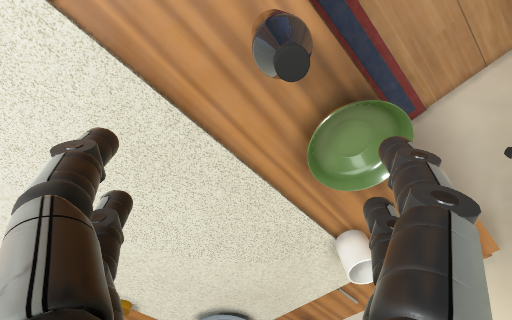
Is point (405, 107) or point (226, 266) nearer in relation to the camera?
point (226, 266)

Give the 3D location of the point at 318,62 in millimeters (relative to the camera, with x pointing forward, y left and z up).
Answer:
(418, -105, 163)

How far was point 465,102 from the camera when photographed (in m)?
1.138

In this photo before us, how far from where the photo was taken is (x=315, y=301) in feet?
2.698

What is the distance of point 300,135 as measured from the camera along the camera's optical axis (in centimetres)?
49.1

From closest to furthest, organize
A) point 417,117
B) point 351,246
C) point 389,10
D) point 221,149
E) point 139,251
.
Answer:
point 221,149, point 351,246, point 139,251, point 389,10, point 417,117

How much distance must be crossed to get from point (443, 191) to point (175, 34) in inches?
16.49

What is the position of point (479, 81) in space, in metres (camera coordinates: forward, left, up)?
(1.153, -1.033, 0.363)

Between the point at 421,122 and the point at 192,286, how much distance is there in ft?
4.163

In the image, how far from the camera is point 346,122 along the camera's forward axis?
18.50 inches

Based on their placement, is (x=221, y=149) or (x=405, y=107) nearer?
(x=221, y=149)

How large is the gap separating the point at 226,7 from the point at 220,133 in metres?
0.211

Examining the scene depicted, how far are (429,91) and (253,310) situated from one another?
127.2cm

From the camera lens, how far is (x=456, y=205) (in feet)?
0.232

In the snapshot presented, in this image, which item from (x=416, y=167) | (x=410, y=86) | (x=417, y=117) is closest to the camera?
(x=416, y=167)

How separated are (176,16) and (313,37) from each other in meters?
0.214

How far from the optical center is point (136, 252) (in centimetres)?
65.4

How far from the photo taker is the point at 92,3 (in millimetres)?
367

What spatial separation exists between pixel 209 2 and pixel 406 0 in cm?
104.2

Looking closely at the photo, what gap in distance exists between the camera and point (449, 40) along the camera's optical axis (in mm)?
1112

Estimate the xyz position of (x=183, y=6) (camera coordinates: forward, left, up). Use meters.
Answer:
(0.371, 0.108, 0.228)

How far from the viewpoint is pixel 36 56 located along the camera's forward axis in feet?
1.292

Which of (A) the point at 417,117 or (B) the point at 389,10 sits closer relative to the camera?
(B) the point at 389,10
